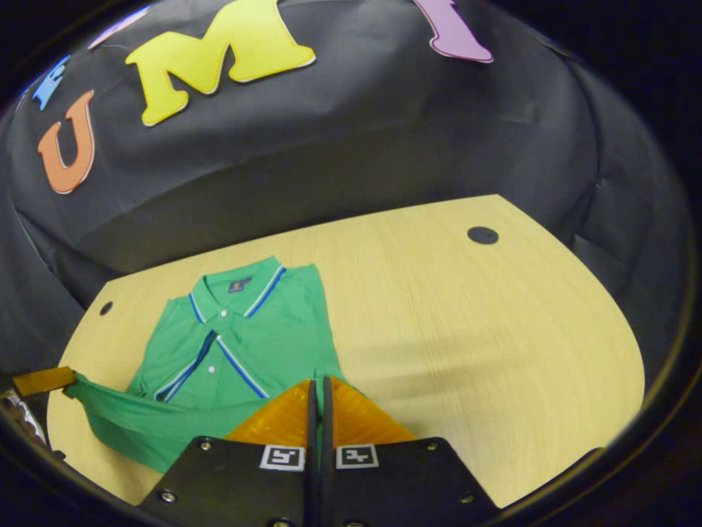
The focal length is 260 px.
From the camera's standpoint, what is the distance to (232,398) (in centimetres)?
20.3

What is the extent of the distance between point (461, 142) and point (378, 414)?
1.637 ft

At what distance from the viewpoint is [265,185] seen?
0.41m

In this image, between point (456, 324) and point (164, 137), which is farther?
point (164, 137)

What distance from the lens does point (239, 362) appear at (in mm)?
238

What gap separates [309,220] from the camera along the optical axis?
0.47m

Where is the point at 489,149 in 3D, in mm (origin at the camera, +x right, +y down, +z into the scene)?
(292, -265, 404)

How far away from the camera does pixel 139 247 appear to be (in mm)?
436

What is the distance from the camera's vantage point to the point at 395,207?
19.13 inches

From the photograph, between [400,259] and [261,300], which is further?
[400,259]

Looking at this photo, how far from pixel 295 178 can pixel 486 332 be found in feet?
1.29

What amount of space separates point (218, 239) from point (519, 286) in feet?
1.79

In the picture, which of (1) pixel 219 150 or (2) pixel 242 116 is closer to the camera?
(2) pixel 242 116

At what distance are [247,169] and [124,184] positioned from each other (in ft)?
0.97

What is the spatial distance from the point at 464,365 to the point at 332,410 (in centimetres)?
17.1

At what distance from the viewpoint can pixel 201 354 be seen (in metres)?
0.24

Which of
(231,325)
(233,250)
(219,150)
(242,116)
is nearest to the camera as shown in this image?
(231,325)

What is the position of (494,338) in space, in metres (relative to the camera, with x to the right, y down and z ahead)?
(0.158, 0.088, 0.225)

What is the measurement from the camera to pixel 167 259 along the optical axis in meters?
0.48

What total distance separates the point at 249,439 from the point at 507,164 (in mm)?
617

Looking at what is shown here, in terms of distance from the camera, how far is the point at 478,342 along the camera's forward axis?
0.23 metres

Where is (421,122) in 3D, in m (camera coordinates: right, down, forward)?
(0.134, -0.282, 0.362)

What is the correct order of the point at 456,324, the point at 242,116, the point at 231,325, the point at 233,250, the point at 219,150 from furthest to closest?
the point at 233,250 > the point at 219,150 > the point at 242,116 > the point at 231,325 > the point at 456,324
